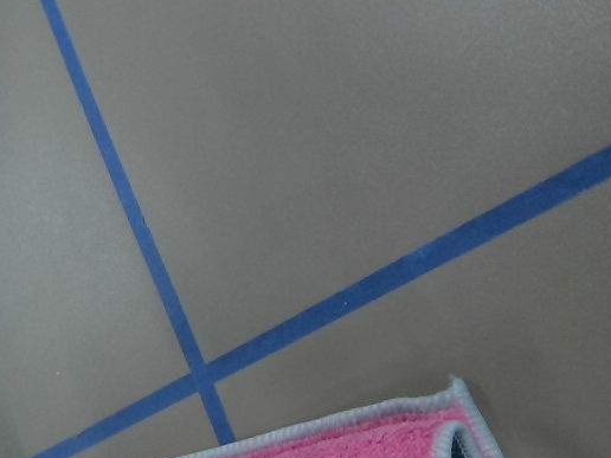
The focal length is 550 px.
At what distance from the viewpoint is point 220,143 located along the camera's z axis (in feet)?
0.865

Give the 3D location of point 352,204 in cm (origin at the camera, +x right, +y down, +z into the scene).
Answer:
(2.0, -1.1, 23.2)

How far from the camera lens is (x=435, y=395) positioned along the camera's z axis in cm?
21.3

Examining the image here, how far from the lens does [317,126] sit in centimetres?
24.0

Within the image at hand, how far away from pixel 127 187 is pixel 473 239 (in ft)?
0.591

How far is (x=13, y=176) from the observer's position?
33.4 cm

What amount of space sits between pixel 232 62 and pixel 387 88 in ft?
0.264

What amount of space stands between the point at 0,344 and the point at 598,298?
1.078 ft

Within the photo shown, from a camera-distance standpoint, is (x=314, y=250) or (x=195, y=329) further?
(x=195, y=329)

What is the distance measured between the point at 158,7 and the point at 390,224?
0.555ft

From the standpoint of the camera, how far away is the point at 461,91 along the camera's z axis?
21.2cm

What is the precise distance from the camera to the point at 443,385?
21.2cm

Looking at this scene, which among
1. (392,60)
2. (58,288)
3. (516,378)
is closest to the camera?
(516,378)

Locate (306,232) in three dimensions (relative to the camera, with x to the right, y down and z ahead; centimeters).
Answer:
(0.0, 0.2, 24.1)

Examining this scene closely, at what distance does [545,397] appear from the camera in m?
0.195

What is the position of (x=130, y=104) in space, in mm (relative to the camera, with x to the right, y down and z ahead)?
(-92, -66, 291)

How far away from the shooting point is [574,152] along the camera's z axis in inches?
7.59

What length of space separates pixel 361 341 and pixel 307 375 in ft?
0.101

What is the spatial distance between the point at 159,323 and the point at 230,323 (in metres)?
0.044

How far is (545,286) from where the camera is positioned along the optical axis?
196 mm

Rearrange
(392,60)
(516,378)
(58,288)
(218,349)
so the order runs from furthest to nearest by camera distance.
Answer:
(58,288) → (218,349) → (392,60) → (516,378)

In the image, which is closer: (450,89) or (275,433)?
(450,89)
